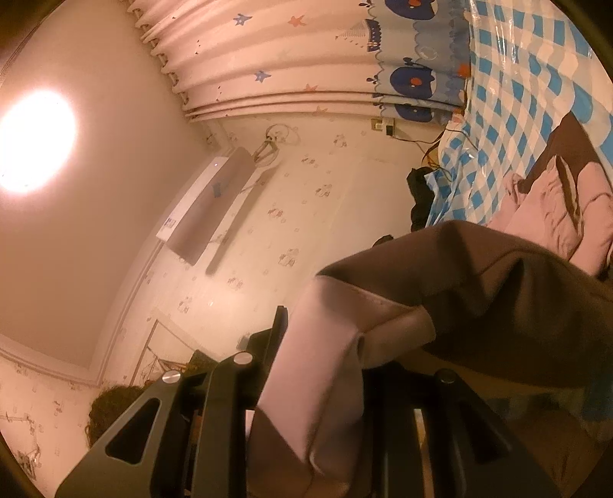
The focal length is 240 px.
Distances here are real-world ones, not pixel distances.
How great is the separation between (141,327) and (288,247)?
1.145 m

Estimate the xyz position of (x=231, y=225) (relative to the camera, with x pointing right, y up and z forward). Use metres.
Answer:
(-0.492, 0.197, 1.498)

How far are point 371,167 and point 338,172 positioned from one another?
9.16 inches

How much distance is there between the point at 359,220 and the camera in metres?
1.306

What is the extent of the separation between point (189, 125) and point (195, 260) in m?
1.250

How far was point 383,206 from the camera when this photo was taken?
131.8 cm

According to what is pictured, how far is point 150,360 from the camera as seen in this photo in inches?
44.08

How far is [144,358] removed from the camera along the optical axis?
1.131m

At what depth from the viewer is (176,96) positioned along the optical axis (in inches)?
54.44

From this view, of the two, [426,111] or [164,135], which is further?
[164,135]

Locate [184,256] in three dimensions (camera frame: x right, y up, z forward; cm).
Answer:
(-71.1, -1.2, 124.0)

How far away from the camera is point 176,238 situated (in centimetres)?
122.1

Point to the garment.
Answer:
(552,207)

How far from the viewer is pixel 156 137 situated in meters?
1.384

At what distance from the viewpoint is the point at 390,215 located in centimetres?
127.7

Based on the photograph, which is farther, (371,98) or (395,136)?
(395,136)

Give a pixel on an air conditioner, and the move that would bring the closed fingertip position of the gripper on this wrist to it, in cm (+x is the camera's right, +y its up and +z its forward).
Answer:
(207, 207), offset (-61.4, 33.2, 121.4)

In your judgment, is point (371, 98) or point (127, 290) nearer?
point (371, 98)

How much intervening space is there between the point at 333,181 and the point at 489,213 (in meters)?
1.077
